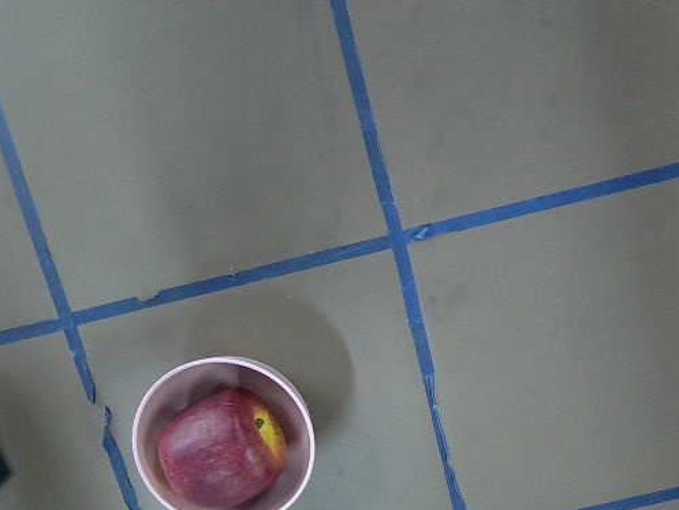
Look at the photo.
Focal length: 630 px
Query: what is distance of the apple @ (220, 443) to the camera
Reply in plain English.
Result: The camera is separated from the apple @ (220, 443) by 41.6 cm.
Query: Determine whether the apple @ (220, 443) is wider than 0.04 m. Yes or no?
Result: Yes
